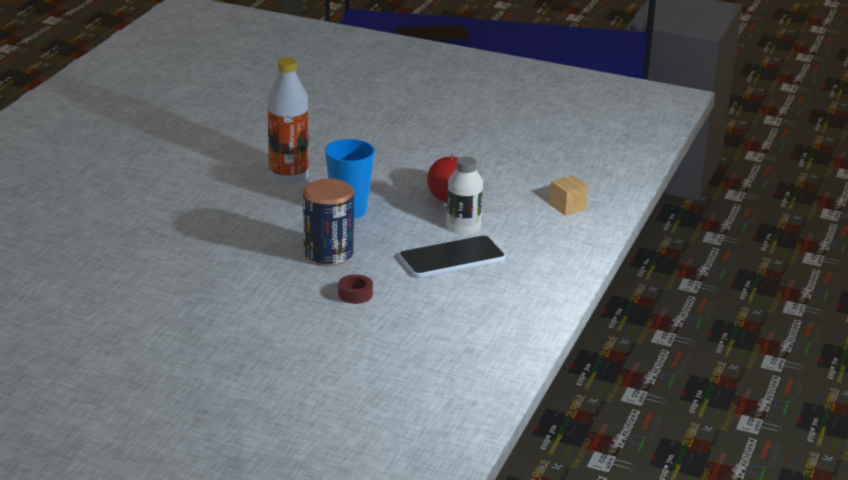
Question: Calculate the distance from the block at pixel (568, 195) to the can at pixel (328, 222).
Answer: 0.41 m

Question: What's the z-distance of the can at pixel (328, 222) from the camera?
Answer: 2.40 m

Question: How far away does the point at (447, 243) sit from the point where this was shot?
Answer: 2.49 m

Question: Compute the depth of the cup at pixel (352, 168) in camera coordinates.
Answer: 2.51 m

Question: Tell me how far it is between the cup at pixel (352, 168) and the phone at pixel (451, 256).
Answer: 0.21 m

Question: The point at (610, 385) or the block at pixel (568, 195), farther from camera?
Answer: The point at (610, 385)

